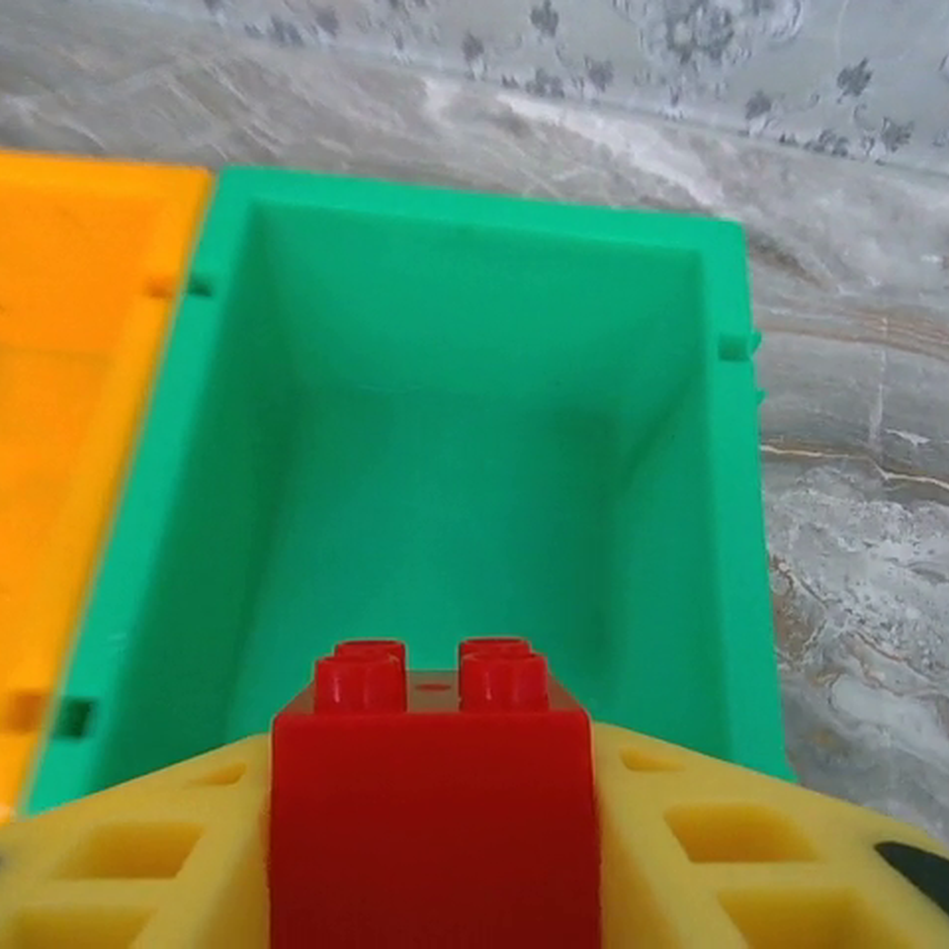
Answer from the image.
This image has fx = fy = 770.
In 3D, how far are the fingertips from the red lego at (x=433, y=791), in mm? 23
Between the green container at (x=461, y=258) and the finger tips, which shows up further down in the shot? the finger tips
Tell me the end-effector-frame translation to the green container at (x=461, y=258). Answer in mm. 8 to the right, then 41 up, then 115 forward
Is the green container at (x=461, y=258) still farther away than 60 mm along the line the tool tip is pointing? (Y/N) Y
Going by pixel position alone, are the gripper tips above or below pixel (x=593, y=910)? above
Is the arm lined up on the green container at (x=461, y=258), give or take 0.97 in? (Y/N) N
